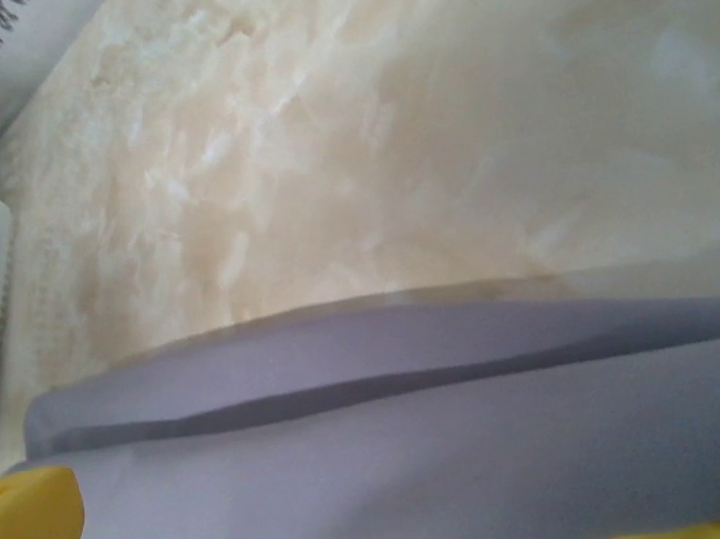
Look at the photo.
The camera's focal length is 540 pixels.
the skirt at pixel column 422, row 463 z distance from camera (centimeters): 13
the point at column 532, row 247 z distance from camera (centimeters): 13
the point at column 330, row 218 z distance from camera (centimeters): 18
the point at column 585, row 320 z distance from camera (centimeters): 12
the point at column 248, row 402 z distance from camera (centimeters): 20
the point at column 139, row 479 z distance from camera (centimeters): 23
